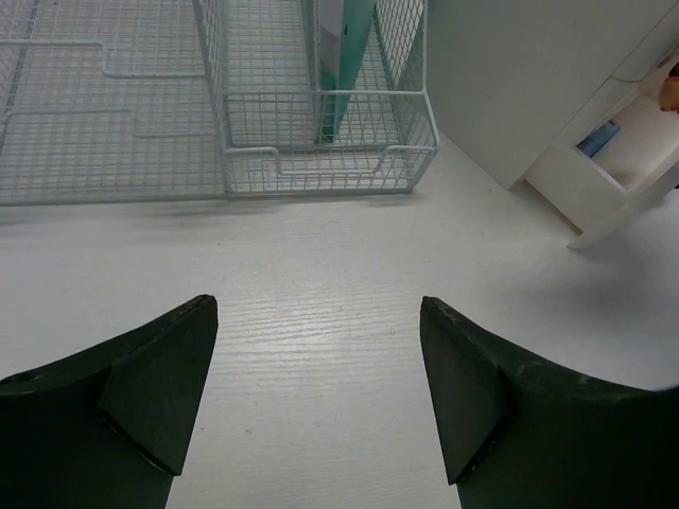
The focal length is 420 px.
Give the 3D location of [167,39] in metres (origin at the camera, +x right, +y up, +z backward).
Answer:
(-0.189, 0.252, -0.474)

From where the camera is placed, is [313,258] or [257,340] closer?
[257,340]

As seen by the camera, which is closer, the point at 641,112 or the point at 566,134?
the point at 566,134

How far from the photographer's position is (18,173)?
15.25 inches

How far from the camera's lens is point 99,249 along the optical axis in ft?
1.20

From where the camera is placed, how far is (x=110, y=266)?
14.17 inches

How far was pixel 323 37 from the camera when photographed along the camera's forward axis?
0.32m

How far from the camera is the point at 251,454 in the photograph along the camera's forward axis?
313 millimetres

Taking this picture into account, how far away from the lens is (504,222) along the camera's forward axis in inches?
16.47

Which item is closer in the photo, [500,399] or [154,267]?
[500,399]

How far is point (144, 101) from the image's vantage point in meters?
0.43

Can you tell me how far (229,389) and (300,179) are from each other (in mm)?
205

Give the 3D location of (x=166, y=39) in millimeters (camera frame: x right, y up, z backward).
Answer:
(-190, 252, -474)

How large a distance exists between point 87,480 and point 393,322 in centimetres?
30.7

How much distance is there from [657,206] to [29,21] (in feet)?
2.38

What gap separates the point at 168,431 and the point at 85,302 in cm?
29.0

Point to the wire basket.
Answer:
(318,170)

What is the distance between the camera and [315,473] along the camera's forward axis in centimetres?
31.3
